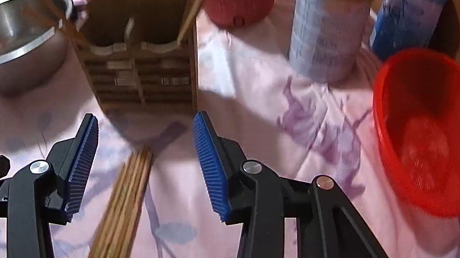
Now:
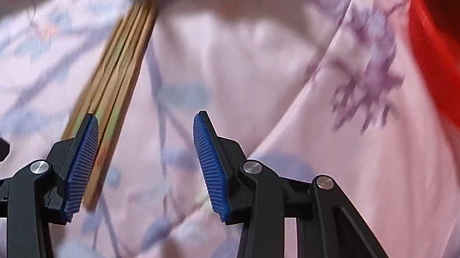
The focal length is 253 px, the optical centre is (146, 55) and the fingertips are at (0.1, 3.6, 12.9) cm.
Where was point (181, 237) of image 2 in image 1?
out of view
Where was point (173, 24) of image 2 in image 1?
[166, 169]
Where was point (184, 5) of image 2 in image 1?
[174, 150]
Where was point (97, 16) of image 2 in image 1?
[102, 160]
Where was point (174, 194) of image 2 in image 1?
out of view
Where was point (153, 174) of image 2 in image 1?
out of view
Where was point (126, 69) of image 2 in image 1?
[130, 211]
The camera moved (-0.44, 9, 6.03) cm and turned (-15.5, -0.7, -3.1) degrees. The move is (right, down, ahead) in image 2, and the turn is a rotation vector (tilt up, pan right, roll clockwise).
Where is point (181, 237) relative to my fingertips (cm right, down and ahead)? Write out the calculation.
Same point in image 1: out of view, so can't triangulate
Depth ≈ 13.2 cm
Right of the camera ≈ 2.3 cm
Down from the camera ≈ 11.9 cm
From the fingertips = (right, down, depth) − fingertips = (2.3, 11.9, 13.2) − (0.1, 3.6, 12.9) = (2.2, 8.3, 0.3) cm
Between the fingers? no
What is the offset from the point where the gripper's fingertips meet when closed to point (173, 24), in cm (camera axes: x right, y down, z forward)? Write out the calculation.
Same point in image 1: (166, 169)
Lens distortion: too large to triangulate
Depth ≈ 24.6 cm
Right of the camera = (x − centre x) × depth ÷ focal length = (173 − 146) × 24.6 ÷ 253 = 2.6 cm
Down from the camera = (y − centre y) × depth ÷ focal length = (24 − 55) × 24.6 ÷ 253 = -3.0 cm
From the fingertips = (right, down, depth) − fingertips = (2.6, -3.0, 24.6) − (0.1, 3.6, 12.9) = (2.5, -6.6, 11.7) cm
Between the fingers? no
